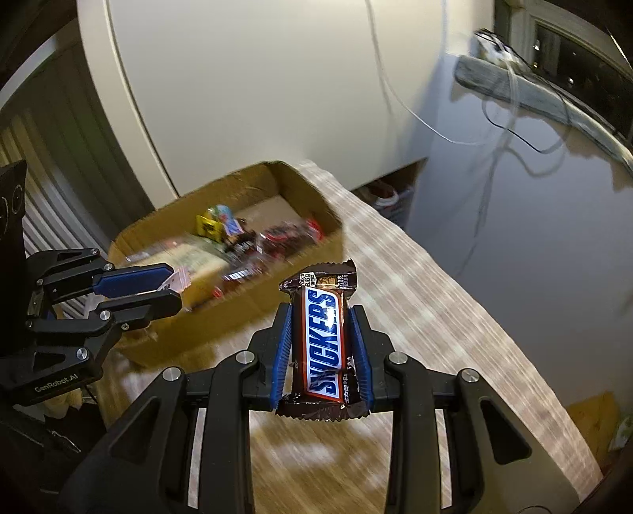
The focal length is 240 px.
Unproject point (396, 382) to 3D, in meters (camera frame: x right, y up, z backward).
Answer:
(0.027, -0.045, -0.071)

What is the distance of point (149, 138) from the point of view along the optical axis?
254mm

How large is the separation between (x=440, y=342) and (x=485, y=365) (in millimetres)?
57

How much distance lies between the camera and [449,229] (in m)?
0.700

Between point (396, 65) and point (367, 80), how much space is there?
85mm

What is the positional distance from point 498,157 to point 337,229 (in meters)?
0.501

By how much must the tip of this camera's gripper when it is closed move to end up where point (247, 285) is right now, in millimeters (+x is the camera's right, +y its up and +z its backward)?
(-57, 8, -59)

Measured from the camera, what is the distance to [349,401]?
0.091 metres

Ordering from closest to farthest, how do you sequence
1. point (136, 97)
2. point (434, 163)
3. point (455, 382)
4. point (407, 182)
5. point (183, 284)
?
point (455, 382)
point (183, 284)
point (136, 97)
point (434, 163)
point (407, 182)

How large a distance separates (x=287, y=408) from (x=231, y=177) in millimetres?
289

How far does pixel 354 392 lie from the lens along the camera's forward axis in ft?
0.305

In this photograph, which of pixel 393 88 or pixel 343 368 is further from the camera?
pixel 393 88

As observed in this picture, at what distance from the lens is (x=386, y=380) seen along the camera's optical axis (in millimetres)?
72

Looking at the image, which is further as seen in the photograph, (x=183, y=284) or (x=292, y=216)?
(x=292, y=216)

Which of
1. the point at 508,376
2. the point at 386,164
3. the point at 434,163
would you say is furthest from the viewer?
the point at 434,163

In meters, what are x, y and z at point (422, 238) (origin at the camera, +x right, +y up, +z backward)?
(0.387, 0.042, -0.844)

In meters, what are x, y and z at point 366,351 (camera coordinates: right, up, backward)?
(0.018, -0.039, -0.085)

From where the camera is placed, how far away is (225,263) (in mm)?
242

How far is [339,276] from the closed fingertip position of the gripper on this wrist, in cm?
2.5

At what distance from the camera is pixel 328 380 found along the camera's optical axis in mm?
96

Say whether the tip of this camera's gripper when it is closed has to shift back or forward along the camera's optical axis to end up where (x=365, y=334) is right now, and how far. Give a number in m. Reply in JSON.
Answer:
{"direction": "back", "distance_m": 0.034}

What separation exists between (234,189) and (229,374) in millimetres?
288

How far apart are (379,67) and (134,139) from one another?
0.435m

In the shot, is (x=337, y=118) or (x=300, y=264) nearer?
(x=300, y=264)

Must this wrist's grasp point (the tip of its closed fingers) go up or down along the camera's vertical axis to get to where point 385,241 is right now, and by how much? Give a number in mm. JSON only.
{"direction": "up", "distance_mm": 47}

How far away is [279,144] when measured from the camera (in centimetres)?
38.4

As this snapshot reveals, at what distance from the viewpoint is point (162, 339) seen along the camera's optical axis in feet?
0.563
